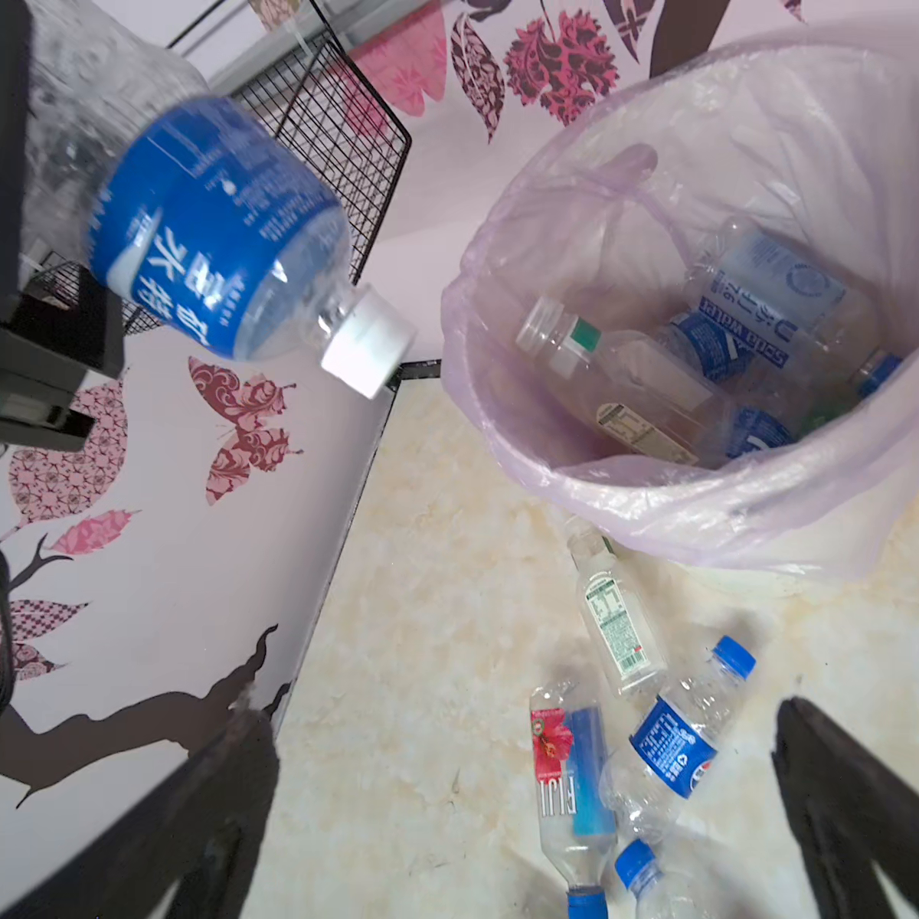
<question>Pushed sideways the short way to the frame's border, which border does the blue cap at x=730, y=652 hit, left or right?
a) right b) left</question>
<answer>a)</answer>
<question>Is the right half of the image free of the part of the pink bag at x=807, y=138?
a) no b) yes</question>
<answer>a)</answer>
<question>If the image centre were the origin and the x-axis pointed right, would the pink bag at x=807, y=138's x value be positive or negative?
a) negative b) positive</question>
<answer>b)</answer>
